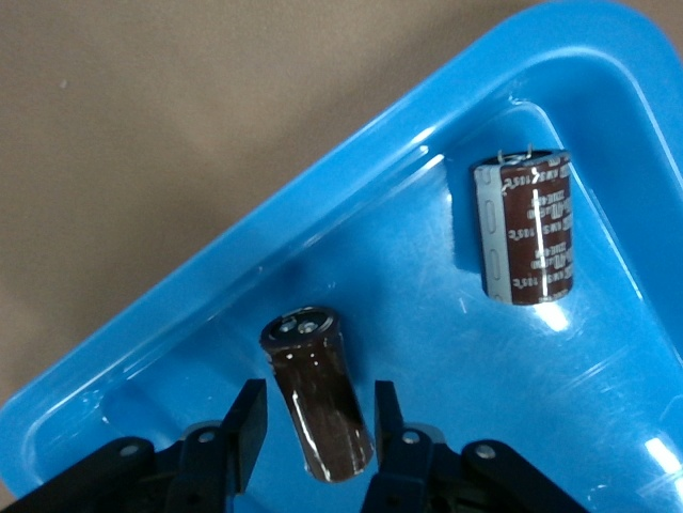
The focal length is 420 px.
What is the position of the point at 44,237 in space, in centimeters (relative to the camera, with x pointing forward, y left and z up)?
(15.6, 11.4, 0.9)

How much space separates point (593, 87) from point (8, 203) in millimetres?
202

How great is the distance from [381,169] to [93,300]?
0.127 m

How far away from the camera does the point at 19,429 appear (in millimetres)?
146

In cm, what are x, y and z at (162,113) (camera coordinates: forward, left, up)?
(14.2, 6.3, 5.1)

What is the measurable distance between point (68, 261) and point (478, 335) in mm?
164

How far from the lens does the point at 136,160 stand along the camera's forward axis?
0.482 ft

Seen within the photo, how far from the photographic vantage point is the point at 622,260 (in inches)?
6.24

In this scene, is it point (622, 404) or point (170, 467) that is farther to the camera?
point (622, 404)

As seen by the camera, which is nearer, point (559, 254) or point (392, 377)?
point (559, 254)

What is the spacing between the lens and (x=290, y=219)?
122mm

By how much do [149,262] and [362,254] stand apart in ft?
0.269

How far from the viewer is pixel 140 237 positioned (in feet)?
0.512

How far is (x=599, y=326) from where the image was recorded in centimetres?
16.8

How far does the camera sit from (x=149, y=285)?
0.162 m

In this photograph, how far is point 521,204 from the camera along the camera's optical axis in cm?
12.4

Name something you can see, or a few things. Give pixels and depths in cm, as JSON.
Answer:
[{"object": "brown capacitor", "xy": [320, 406], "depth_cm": 14.3}]
